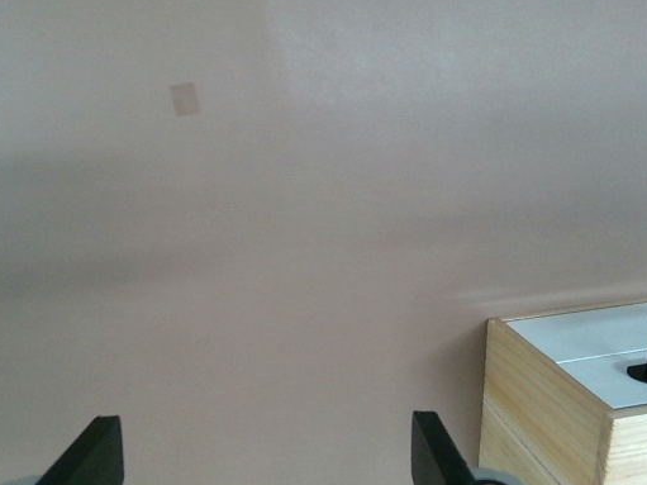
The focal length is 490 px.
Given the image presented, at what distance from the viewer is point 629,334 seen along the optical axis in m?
0.572

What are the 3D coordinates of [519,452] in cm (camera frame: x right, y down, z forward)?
(22.6, 24.3, 57.7)

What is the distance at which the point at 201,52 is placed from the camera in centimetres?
46.2

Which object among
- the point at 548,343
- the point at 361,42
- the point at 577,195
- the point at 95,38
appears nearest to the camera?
the point at 95,38

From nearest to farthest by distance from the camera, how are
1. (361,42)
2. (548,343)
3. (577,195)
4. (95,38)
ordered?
1. (95,38)
2. (361,42)
3. (548,343)
4. (577,195)

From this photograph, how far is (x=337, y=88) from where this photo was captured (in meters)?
0.499

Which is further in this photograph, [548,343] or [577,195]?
[577,195]

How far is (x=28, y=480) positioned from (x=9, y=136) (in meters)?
0.384

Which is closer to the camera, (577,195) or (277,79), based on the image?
(277,79)

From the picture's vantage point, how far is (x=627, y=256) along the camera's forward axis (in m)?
0.641

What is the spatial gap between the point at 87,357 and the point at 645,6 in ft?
2.362

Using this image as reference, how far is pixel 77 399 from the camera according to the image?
21.20 inches

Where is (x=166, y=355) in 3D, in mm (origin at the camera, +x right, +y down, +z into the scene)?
(-177, 127, 546)

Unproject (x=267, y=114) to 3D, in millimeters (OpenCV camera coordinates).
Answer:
(-56, -129, 492)

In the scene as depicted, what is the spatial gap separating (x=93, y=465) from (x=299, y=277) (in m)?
0.427

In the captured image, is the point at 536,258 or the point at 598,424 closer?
the point at 598,424

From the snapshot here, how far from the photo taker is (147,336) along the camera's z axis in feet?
1.754

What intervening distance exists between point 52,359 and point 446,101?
1.667 feet

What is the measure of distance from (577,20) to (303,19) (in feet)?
0.982

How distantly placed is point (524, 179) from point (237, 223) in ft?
1.093

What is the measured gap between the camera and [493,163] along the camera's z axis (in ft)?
1.843

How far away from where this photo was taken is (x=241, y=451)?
60.4 centimetres

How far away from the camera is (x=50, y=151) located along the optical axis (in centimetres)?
45.8
